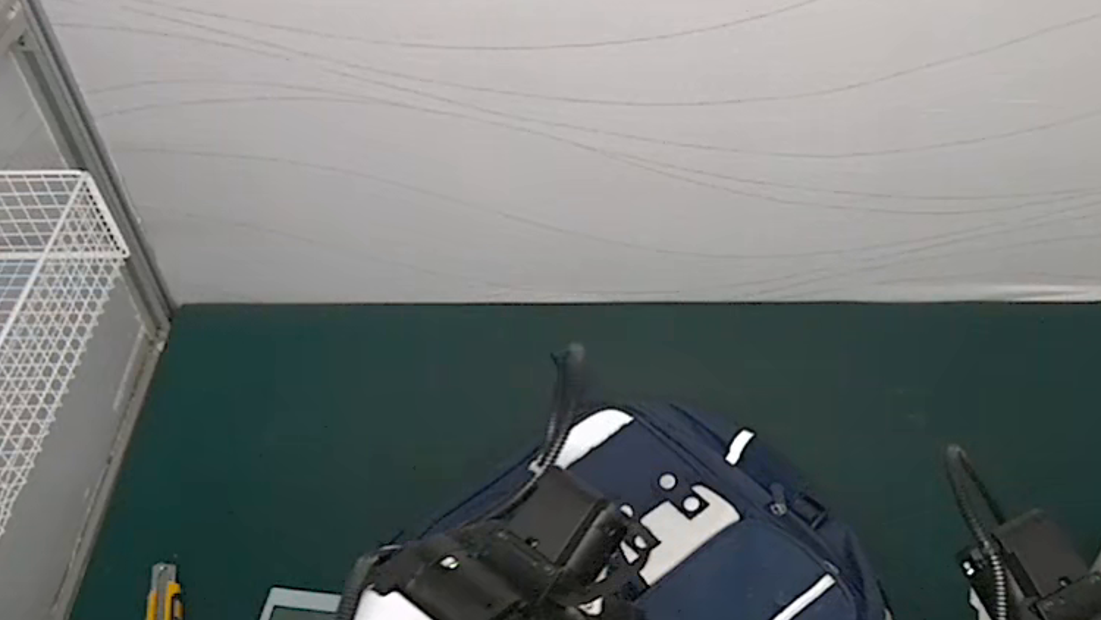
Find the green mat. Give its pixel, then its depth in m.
(222, 391), 1.202 m
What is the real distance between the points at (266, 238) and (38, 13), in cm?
30.8
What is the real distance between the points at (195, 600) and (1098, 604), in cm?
76.7
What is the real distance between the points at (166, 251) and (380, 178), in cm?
28.1
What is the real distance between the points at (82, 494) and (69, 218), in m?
0.472
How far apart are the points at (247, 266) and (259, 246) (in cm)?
4.3
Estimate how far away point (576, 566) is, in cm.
64.2
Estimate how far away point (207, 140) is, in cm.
109.6
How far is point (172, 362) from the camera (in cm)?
120.8
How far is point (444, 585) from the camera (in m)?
0.579
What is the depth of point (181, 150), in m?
1.102
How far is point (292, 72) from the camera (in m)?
1.035
